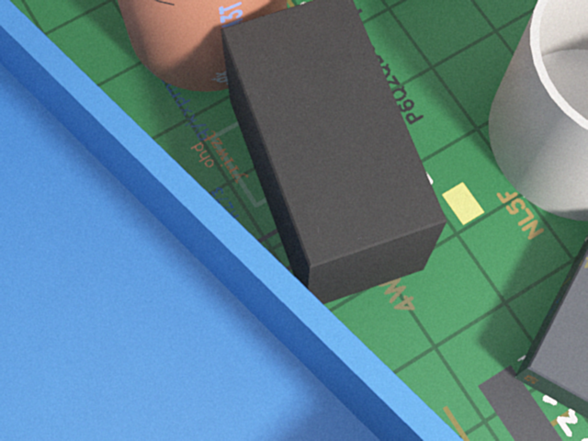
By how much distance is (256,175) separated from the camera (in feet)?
1.371

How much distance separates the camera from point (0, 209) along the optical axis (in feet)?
1.343

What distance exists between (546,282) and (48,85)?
0.214 m

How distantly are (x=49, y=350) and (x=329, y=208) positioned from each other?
132 millimetres

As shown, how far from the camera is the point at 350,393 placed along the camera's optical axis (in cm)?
35.3

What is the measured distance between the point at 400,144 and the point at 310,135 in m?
0.032

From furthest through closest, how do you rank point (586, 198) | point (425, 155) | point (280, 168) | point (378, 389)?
point (425, 155) → point (586, 198) → point (280, 168) → point (378, 389)

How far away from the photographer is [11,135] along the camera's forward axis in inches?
16.53

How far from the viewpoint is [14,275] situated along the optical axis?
15.76 inches

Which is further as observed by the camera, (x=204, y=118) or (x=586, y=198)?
(x=204, y=118)

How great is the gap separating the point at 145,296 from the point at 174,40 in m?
0.103

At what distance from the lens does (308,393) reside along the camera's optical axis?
1.265ft

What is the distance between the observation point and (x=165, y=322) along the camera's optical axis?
1.294 ft

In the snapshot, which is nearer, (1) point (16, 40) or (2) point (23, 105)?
(1) point (16, 40)

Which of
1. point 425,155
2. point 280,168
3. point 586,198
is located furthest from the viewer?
point 425,155

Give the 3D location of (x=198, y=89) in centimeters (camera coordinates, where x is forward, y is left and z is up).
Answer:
(42.2, 4.1, 5.6)

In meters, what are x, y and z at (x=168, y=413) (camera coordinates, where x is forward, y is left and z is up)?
(0.383, 0.049, -0.075)

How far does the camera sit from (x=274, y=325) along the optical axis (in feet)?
1.229

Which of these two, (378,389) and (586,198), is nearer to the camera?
(378,389)

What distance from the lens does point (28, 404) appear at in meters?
0.384

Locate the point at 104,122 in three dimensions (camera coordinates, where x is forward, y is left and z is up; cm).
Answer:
(34.3, 6.6, 3.4)

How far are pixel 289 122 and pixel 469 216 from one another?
10.0 cm

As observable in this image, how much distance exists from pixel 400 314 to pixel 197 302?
0.271 ft
